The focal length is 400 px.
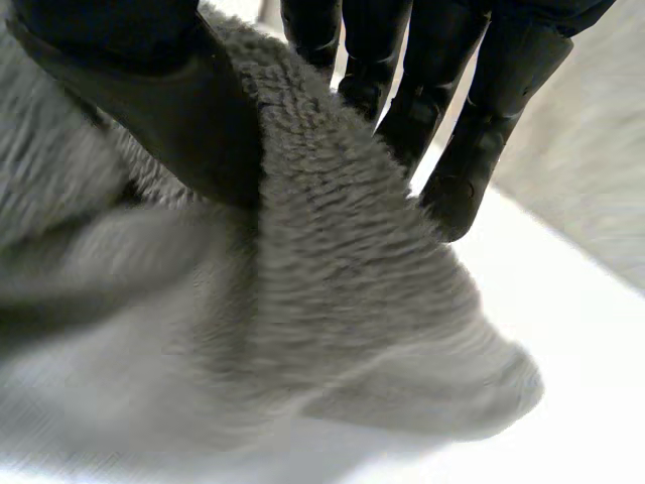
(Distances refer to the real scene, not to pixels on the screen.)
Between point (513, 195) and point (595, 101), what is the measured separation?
14.0cm

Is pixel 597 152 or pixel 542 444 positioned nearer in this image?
pixel 542 444

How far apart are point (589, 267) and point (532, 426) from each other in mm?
271

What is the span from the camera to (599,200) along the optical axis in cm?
46.8

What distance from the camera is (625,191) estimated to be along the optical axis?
44.9cm

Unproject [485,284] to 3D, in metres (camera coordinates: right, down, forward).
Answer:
(0.161, 0.045, 0.383)

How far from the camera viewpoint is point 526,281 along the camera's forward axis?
407mm

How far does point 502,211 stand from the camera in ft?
1.660

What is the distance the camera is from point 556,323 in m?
0.372

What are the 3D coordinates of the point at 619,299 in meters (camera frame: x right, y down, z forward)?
(0.332, 0.068, 0.435)

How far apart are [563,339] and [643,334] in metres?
0.115

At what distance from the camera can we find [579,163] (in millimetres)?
475

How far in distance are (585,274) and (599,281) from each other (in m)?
0.017

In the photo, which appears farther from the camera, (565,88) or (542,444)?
(565,88)

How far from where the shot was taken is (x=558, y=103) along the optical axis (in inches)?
18.90

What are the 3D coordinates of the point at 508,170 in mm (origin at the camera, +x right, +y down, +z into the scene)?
(256, -92, 535)

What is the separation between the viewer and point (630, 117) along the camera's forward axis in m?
0.436

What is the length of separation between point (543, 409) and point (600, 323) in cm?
15.4

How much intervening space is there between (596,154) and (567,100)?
74 millimetres

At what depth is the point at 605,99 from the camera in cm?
44.8
